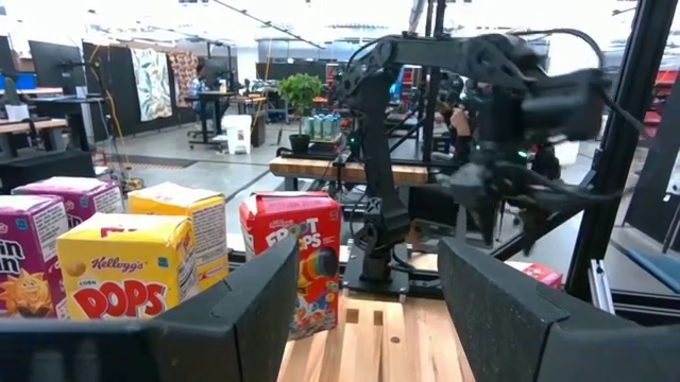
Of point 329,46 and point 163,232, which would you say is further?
point 329,46

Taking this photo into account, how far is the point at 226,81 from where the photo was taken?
5.497 m

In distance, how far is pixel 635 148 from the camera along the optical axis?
526 millimetres

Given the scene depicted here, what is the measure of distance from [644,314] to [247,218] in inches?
28.42

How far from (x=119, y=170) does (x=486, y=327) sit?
4672 mm

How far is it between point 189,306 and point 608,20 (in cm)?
596.5

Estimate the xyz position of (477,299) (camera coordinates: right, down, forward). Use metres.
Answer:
(0.032, 0.025, 0.082)

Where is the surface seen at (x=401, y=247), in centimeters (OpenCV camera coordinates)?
(13.4, 12.2, 78.3)

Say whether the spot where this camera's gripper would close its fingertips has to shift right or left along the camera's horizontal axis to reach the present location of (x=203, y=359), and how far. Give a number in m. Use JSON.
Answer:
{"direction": "left", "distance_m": 0.029}

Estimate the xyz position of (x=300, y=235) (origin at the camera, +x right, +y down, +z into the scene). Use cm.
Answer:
(-3.4, 3.3, 28.0)

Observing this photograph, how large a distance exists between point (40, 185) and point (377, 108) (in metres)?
0.469

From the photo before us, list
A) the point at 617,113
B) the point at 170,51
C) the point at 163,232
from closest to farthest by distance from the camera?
the point at 163,232
the point at 617,113
the point at 170,51

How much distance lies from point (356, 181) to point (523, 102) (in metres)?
1.252

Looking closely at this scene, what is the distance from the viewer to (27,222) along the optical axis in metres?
0.251

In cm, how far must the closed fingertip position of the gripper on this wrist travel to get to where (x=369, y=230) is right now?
53.6

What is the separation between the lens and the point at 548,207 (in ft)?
1.302

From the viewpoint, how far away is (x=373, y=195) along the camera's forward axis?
2.068 ft

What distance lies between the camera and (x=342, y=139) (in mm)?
2150

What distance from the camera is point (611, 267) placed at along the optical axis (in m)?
2.550

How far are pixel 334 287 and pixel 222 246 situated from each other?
106mm

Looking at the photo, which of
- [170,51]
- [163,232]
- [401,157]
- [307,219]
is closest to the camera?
[163,232]

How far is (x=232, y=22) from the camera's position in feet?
17.070

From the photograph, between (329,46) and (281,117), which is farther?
(281,117)

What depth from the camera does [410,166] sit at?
1.762 metres

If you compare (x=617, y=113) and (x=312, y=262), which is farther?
(x=617, y=113)

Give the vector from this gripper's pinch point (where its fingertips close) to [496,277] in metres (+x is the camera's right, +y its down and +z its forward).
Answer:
(0.025, 0.000, -0.032)

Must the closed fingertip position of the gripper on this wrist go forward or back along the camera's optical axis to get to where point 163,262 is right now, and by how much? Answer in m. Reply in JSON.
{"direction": "forward", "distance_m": 0.111}
